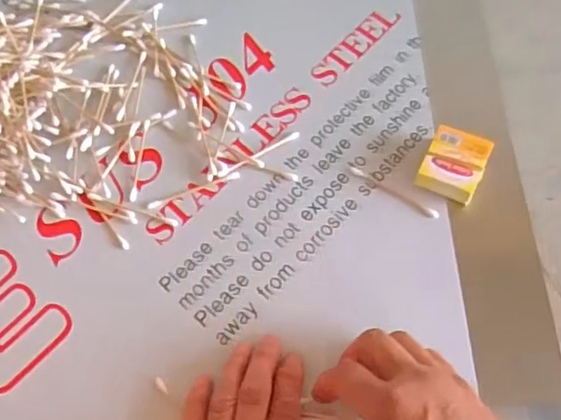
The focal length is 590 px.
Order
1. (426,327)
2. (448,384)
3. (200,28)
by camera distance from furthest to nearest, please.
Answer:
1. (200,28)
2. (426,327)
3. (448,384)

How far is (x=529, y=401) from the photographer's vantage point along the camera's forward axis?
371 millimetres

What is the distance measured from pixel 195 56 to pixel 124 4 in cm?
9.0

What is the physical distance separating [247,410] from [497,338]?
0.176 m

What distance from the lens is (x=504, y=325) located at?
1.303 feet

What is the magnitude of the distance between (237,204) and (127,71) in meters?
0.156

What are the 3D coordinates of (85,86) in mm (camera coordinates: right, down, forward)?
(-154, -98, 463)

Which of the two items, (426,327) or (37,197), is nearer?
(426,327)

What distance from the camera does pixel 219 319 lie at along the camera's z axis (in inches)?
15.81

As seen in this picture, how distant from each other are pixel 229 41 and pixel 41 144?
0.177m

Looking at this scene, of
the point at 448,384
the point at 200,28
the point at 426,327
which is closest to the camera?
the point at 448,384

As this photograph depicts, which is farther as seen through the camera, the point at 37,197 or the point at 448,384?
the point at 37,197

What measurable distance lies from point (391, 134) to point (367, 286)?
124mm

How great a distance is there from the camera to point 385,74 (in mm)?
477

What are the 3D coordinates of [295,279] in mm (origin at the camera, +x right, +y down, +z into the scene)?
(11, 49, 411)

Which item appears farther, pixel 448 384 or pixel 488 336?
pixel 488 336

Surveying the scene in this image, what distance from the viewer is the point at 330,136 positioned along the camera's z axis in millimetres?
456

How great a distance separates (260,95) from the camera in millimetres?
476

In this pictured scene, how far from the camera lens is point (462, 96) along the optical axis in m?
0.460

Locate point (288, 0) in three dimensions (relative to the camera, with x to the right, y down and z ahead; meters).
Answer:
(0.007, -0.189, 0.528)

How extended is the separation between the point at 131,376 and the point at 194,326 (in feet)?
0.172

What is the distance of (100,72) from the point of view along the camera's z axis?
492 millimetres

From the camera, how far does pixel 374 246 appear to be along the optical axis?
0.415 m
